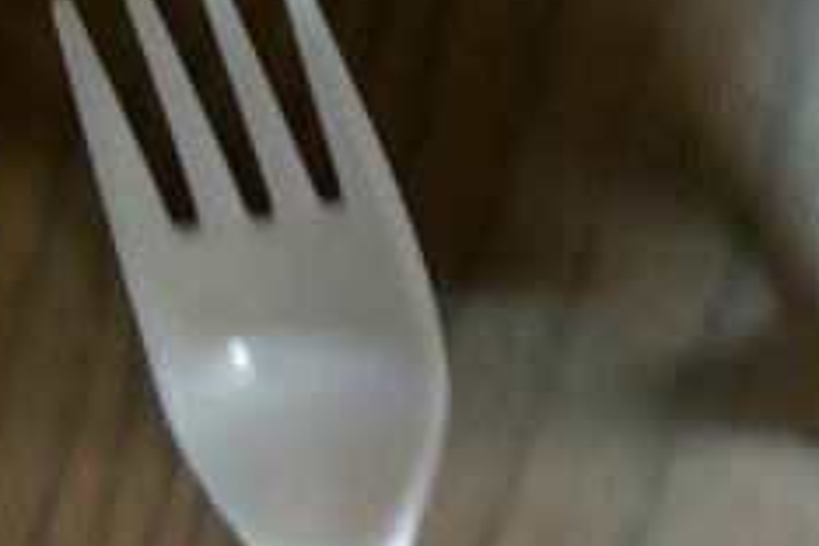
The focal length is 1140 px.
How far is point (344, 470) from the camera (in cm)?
10.8
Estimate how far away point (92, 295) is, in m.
0.101
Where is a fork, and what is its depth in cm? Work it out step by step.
Position in the image: (285, 302)
Edges: (172, 430), (444, 349)
Size in pixels = sqrt((444 - 172)^2 + (430 - 349)^2) = 284 px
True size ≈ 2.6 cm
Distance from the camera = focal length * true size / size in pixels = 1140 * 2.6 / 284 = 10.4 cm
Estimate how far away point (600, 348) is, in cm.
10.4
